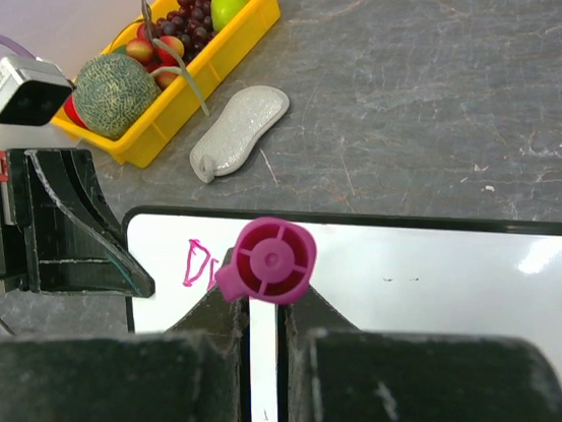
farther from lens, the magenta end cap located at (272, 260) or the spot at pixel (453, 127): The spot at pixel (453, 127)
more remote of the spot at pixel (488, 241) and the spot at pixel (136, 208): The spot at pixel (136, 208)
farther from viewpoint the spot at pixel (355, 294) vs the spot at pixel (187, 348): The spot at pixel (355, 294)
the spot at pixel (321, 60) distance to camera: 55.0 cm
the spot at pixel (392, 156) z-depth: 41.8 cm
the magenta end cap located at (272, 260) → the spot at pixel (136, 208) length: 20.7 cm
